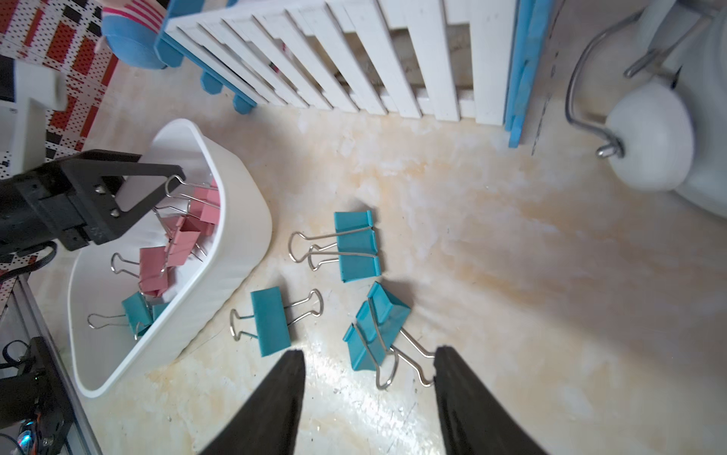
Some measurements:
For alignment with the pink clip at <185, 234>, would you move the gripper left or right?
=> Left
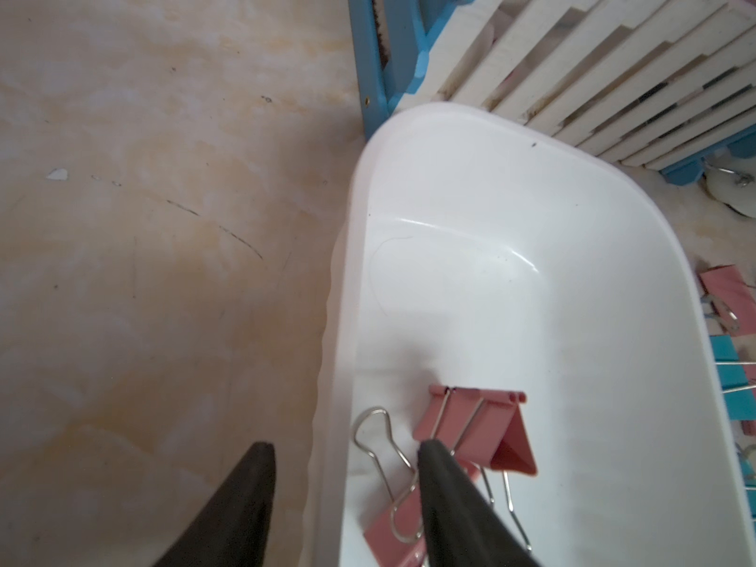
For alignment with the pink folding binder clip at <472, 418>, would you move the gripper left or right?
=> Right
